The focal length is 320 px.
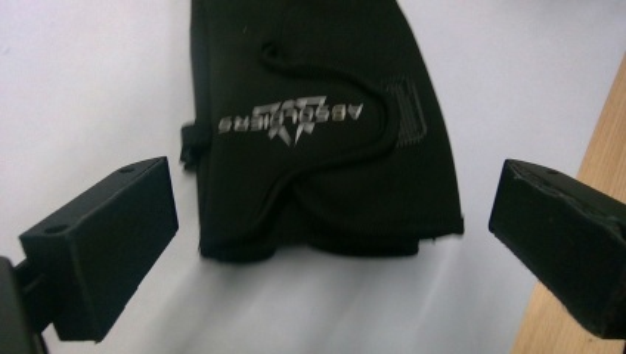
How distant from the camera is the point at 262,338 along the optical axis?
0.116 m

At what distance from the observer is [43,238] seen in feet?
0.172

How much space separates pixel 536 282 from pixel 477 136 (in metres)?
0.071

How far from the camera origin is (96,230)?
0.058 m

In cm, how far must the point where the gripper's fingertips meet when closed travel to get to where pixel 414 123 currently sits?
3.6

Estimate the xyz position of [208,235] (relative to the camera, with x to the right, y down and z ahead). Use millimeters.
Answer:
(-35, 20, 108)

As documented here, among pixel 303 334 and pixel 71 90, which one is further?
pixel 71 90

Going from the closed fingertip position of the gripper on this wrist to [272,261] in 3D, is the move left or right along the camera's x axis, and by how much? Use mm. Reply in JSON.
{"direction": "left", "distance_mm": 26}

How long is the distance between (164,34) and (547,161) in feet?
0.677

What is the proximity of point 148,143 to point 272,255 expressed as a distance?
75 mm

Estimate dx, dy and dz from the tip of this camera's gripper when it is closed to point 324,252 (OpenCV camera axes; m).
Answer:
(-0.005, 0.029, 0.019)

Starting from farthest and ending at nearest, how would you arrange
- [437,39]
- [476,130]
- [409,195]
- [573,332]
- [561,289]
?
[437,39] → [476,130] → [573,332] → [409,195] → [561,289]

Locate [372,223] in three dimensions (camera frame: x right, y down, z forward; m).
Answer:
(0.020, 0.015, 0.105)

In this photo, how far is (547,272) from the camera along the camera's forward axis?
0.066m

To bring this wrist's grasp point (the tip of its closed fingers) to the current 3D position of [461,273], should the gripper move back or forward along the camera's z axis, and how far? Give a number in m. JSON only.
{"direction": "forward", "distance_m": 0.021}

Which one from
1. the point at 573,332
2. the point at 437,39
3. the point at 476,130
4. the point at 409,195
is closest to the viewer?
the point at 409,195

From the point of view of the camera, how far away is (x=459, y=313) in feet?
0.415

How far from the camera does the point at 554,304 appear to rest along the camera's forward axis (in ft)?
0.436

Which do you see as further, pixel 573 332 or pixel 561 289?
pixel 573 332

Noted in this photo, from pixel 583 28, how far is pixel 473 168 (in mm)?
139

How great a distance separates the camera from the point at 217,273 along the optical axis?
0.124 meters

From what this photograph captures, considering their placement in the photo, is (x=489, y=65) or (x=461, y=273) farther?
(x=489, y=65)

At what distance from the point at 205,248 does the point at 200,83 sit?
84 millimetres

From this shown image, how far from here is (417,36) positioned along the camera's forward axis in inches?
7.19

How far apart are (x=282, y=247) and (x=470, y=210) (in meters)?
0.086

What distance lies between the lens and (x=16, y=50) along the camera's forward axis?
154mm

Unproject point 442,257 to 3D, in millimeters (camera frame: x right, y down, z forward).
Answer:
(54, 34, 135)
